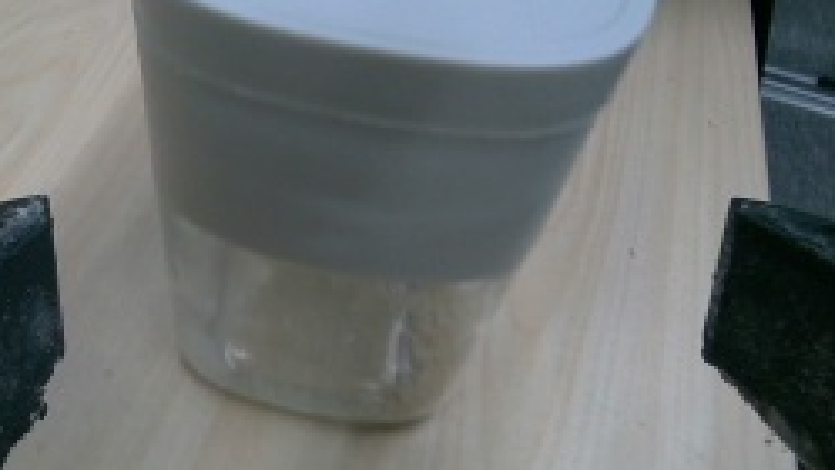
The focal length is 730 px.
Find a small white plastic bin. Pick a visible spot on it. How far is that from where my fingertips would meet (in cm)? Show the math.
Where the fingertips would meet: pixel (381, 229), depth ≈ 11.4 cm
Small white plastic bin: pixel (380, 169), depth ≈ 10.1 cm
Ahead = object depth - fingertip depth = 10.1 - 11.4 = -1.3 cm
Right of the fingertips ≈ -0.1 cm
Down from the fingertips ≈ -0.9 cm
Straight-line distance = √(ahead² + right² + down²) = √((-1.3)² + (-0.1)² + (-0.9)²) = 1.6 cm
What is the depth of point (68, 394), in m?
0.171
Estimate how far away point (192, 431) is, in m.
0.168
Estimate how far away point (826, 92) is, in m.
1.193
